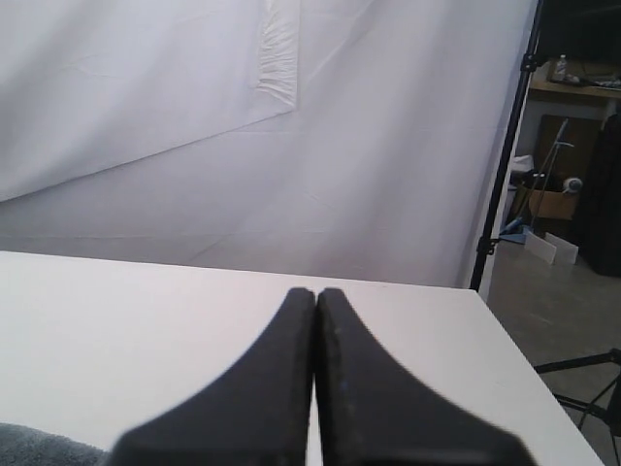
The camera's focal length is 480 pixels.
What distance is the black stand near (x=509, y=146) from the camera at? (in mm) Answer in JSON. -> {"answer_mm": 1138}
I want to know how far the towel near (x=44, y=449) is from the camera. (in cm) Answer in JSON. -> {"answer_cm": 33.6}
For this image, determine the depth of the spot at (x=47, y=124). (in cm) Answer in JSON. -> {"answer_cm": 104.6}
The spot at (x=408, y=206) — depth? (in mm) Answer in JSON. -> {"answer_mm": 1178}
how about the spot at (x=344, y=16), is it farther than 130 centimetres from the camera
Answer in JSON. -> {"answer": false}
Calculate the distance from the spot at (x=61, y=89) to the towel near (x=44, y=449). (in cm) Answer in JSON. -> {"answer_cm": 87.6}
